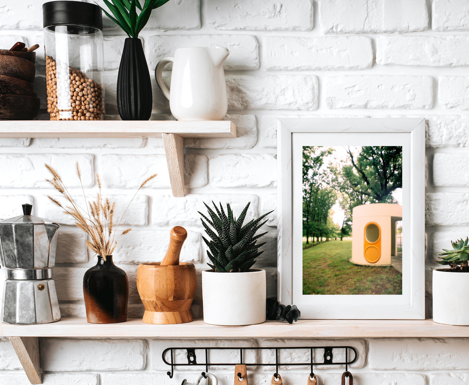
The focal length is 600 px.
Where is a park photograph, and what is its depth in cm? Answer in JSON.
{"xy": [351, 220], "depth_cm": 109.8}
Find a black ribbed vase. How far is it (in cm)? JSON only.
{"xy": [134, 82], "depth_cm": 105.5}
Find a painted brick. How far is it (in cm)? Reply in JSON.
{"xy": [230, 42], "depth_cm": 112.5}
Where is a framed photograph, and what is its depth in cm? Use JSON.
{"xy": [351, 217], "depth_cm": 109.8}
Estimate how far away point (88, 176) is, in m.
1.13
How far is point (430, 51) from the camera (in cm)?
111.9
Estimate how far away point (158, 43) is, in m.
1.13
